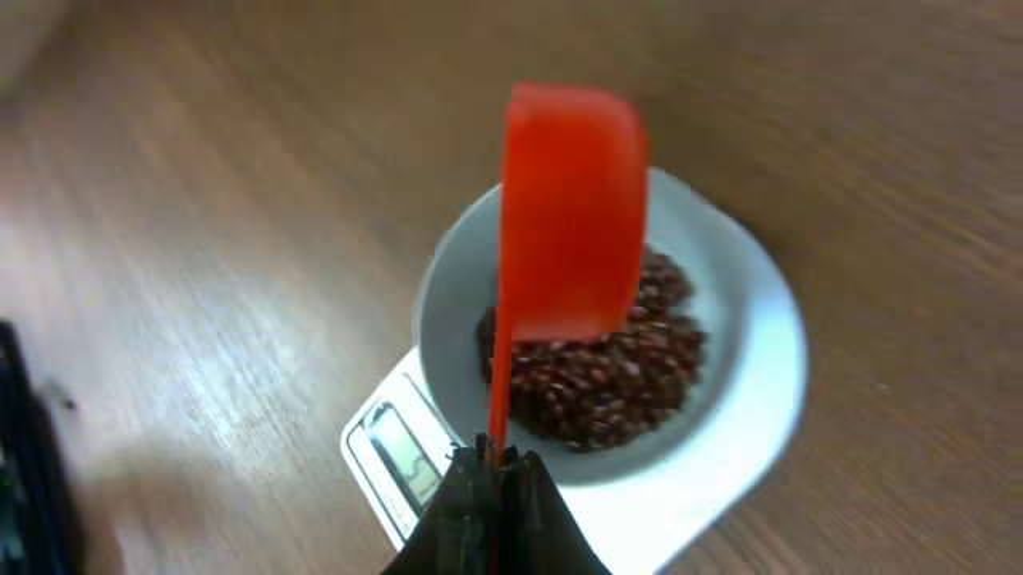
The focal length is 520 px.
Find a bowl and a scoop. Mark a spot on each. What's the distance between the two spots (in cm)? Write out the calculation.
Bowl: at (691, 237), depth ≈ 19.3 cm
Scoop: at (573, 192), depth ≈ 9.4 cm
Gap across the image ≈ 5.7 cm
Depth gap = 19.3 − 9.4 = 9.9 cm
Total distance = √(gap across the image² + depth gap²) = √(5.7² + 9.9²) = 11.4 cm
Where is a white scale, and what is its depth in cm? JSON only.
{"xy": [644, 511], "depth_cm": 20.8}
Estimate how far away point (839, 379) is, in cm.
21.8
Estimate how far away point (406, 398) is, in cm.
27.4
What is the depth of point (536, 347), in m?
0.219
